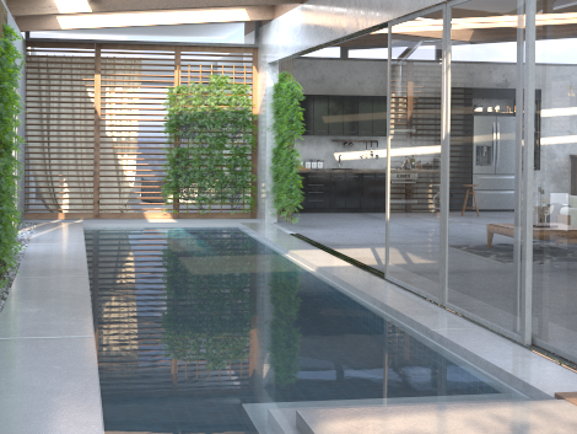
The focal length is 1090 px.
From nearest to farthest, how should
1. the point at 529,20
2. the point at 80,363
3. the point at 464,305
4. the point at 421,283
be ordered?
1. the point at 80,363
2. the point at 529,20
3. the point at 464,305
4. the point at 421,283

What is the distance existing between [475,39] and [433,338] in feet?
8.13

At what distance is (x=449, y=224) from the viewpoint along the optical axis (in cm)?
964

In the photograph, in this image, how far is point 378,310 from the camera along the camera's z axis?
9.99m

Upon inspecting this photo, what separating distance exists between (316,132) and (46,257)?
9023 millimetres

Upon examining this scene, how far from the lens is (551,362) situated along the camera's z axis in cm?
753

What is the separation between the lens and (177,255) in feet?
46.7

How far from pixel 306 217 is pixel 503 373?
42.5ft

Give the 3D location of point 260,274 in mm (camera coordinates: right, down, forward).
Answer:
(-311, 647, 12377)

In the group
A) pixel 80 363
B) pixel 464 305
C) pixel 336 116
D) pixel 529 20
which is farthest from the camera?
pixel 336 116

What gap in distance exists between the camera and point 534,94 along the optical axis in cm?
793

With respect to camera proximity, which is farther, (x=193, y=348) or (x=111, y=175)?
(x=111, y=175)

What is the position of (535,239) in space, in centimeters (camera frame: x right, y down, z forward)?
(183, 16, 806)

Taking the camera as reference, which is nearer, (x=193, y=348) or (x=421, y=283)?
(x=193, y=348)

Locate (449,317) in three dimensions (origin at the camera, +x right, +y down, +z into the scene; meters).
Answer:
(1.37, 0.85, 9.28)

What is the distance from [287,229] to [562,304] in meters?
10.2

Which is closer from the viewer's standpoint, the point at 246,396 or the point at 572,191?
the point at 246,396

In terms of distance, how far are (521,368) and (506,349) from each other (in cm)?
61

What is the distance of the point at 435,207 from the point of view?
10026 mm

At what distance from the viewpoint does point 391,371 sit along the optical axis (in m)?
7.44

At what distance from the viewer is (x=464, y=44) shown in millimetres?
9224

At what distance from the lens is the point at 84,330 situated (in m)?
8.42

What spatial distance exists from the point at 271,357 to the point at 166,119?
11939 millimetres
